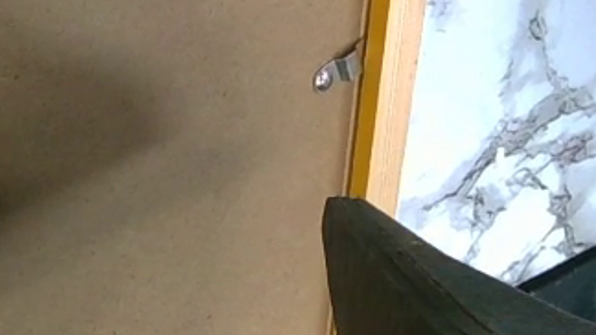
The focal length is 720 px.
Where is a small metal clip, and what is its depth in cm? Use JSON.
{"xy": [344, 69], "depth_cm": 19.9}
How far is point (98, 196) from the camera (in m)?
0.17
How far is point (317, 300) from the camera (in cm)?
22.7
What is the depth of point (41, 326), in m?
0.17
